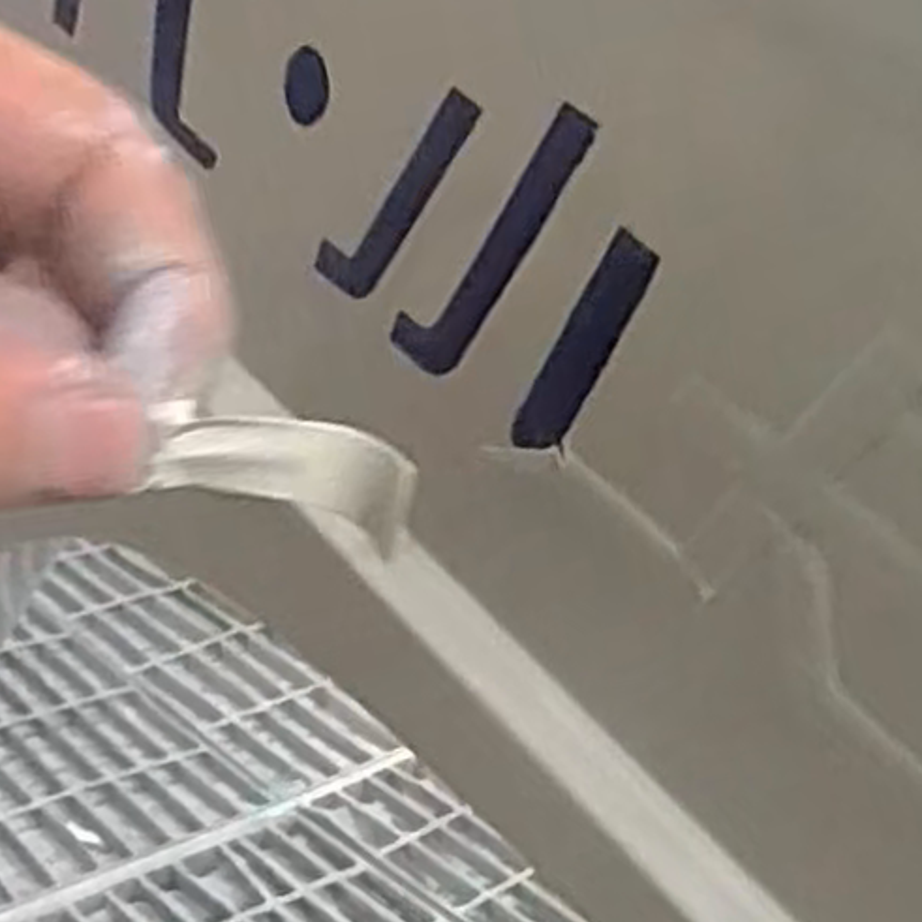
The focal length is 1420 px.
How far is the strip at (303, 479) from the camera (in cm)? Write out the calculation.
Edge pixels: (161, 433), (411, 505)
True span ≈ 3.1 cm
Span in the image = √((411 − 161)² + (505 − 433)²) = 260 px
Depth = focal length × true span / span in the image = 1420 × 3.1 / 260 = 16.9 cm
